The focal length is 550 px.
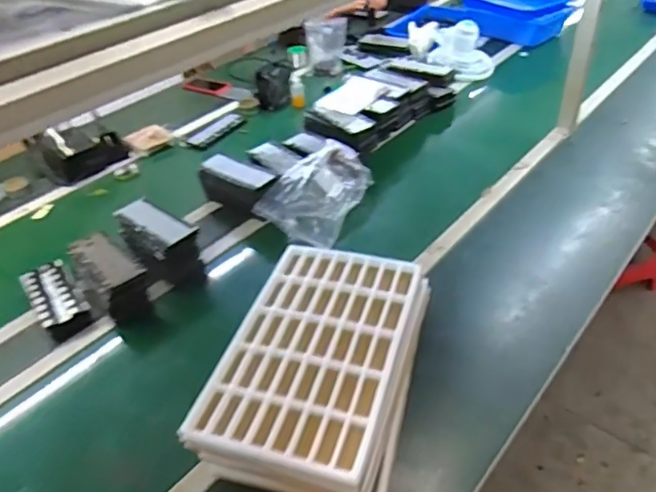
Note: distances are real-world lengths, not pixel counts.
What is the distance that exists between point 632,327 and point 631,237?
0.815 m

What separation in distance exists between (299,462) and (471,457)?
256 millimetres

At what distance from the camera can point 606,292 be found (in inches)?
39.98

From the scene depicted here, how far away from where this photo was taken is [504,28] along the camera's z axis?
2047 mm

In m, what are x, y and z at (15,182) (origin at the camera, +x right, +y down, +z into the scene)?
(-0.810, -0.165, 1.416)

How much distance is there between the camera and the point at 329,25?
183.5 cm

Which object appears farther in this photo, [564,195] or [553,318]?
[564,195]

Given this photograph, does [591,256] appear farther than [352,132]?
No

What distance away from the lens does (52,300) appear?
3.456 ft

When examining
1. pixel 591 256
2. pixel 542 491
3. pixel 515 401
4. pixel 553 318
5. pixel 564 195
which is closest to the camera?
pixel 515 401

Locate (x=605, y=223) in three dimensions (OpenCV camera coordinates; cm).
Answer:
(60.8, -5.0, 119.7)

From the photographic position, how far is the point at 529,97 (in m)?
2.256

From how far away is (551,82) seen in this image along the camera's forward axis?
2187 mm

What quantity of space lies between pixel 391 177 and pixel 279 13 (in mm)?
913

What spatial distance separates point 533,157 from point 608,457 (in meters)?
0.827

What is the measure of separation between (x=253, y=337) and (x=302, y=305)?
0.101 metres

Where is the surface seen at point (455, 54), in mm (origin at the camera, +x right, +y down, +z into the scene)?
(406, -609, 1732)

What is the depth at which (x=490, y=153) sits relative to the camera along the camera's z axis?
6.143 feet

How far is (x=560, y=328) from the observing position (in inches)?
38.51

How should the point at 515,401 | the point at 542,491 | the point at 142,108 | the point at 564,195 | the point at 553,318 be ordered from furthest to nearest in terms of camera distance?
the point at 142,108
the point at 542,491
the point at 564,195
the point at 553,318
the point at 515,401

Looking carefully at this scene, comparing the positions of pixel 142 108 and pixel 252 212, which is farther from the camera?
pixel 142 108

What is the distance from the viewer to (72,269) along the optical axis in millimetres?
1135

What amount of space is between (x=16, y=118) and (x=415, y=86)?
1290mm
